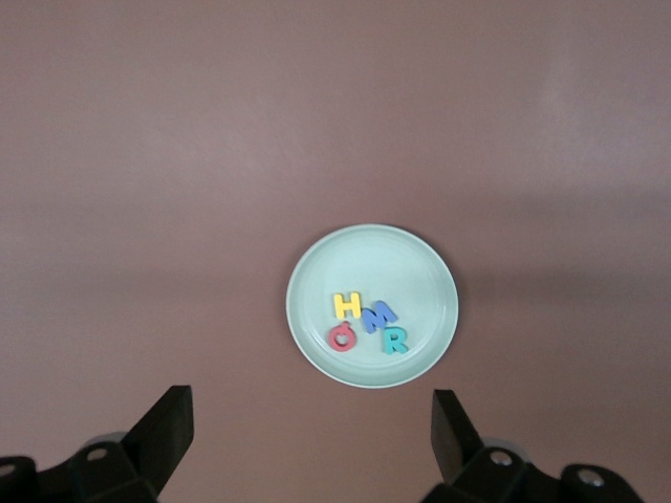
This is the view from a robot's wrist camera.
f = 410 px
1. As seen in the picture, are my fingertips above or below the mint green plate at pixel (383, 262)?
Below.
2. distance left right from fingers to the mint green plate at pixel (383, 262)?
Right 0.062 m.
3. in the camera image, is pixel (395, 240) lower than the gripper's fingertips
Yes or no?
No.
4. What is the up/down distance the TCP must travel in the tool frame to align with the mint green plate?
Up 0.026 m.
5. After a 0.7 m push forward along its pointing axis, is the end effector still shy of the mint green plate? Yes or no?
No.
